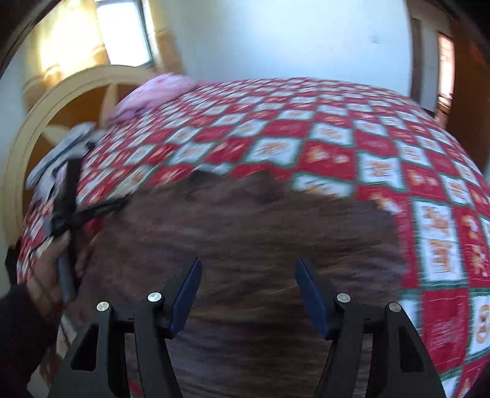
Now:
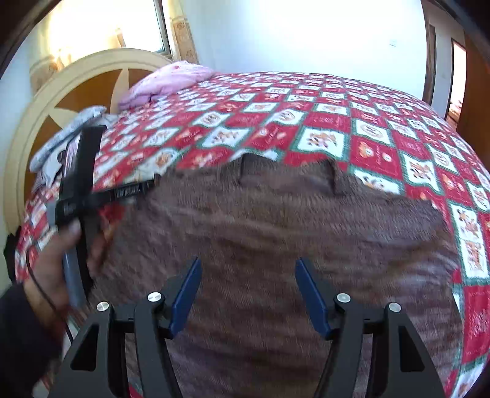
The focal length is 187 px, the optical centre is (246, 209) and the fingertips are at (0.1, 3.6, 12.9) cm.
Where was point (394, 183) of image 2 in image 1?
[342, 185]
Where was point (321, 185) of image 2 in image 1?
[254, 195]
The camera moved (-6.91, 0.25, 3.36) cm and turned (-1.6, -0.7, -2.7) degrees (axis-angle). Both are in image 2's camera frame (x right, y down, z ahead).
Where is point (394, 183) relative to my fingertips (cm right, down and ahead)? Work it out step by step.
In image 1: (342, 185)
Lens distortion: too large to triangulate
Estimated depth ≈ 20.0 cm
Right of the camera ≈ 20.8 cm
Down from the camera ≈ -3.6 cm
From the fingertips = (right, down, depth) - fingertips = (20.8, -3.6, 20.0) - (0.1, 3.6, 12.9) = (20.7, -7.2, 7.1) cm
If I closed now, would that point be between the fingertips? no
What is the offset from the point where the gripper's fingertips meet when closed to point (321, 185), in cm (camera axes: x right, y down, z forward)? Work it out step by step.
In image 1: (254, 195)
Lens distortion: too large to triangulate
Estimated depth ≈ 19.4 cm
Right of the camera ≈ 8.4 cm
Down from the camera ≈ -2.6 cm
From the fingertips = (right, down, depth) - fingertips = (8.4, -2.6, 19.4) - (0.1, 3.6, 12.9) = (8.3, -6.2, 6.5) cm
If I closed now, would that point be between the fingertips? no
